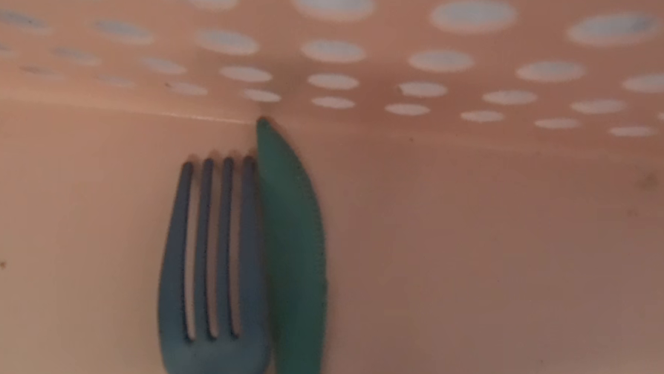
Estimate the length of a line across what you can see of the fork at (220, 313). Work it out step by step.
Actual size: about 2.3 cm
Edge pixels: (158, 318), (266, 310)
Size in the image = sqrt((266 - 158)^2 + (318 - 310)^2) = 108 px
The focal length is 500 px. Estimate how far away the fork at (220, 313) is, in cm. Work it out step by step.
Distance = focal length * actual size / size in the image = 500 * 2.3 / 108 = 10.6 cm
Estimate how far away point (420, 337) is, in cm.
11.3
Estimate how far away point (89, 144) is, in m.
0.117
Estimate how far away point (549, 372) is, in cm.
11.3
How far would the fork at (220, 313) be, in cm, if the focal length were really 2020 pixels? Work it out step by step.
Distance = focal length * actual size / size in the image = 2020 * 2.3 / 108 = 43.0 cm
